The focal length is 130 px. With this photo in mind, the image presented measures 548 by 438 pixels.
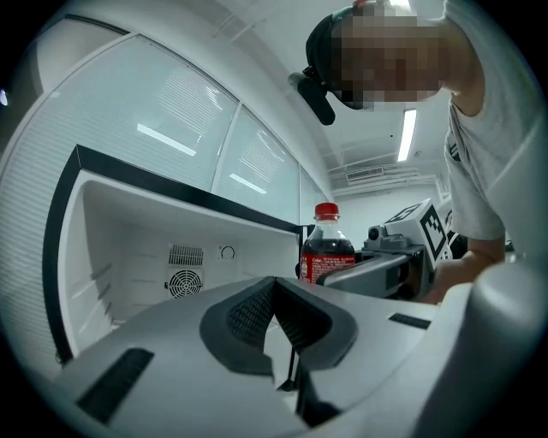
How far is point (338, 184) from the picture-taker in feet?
9.587

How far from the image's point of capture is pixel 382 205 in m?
2.515

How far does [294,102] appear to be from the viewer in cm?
159.9

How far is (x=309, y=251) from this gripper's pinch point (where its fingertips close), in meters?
0.044

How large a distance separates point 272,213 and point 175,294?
91.2 centimetres

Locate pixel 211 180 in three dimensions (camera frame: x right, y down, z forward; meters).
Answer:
(-0.358, -0.217, 0.671)

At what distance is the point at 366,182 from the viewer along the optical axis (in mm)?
2479

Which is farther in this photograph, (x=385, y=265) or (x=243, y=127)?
(x=243, y=127)

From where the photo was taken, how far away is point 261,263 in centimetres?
34.9

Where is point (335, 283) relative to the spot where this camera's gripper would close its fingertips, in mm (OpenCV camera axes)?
(38, -3, -21)

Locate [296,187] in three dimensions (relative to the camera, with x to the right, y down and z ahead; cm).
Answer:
(25.2, -36.5, 149.6)

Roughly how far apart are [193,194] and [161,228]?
20.6cm

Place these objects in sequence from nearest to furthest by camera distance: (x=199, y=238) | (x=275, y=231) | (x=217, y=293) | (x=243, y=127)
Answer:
(x=217, y=293)
(x=275, y=231)
(x=199, y=238)
(x=243, y=127)

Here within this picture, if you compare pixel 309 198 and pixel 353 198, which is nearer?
pixel 309 198

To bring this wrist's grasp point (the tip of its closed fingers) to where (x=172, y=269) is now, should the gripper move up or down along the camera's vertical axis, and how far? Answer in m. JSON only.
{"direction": "down", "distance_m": 0.067}

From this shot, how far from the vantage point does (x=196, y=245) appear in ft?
1.006

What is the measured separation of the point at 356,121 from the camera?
66.44 inches

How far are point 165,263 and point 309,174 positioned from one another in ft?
6.434

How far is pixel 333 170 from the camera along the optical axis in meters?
2.819

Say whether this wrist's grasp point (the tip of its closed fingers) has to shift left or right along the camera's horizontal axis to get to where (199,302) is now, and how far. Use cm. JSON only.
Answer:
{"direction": "left", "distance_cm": 5.2}

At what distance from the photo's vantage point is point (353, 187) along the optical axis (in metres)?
2.672

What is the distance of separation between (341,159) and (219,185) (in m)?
2.780

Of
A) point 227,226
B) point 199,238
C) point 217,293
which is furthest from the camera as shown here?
point 199,238

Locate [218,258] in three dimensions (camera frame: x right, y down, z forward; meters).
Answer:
(-0.165, 0.118, 0.350)

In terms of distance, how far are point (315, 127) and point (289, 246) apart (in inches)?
97.10

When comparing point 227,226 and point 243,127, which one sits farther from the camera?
point 243,127

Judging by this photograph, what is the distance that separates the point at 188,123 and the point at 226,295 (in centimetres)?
89.3
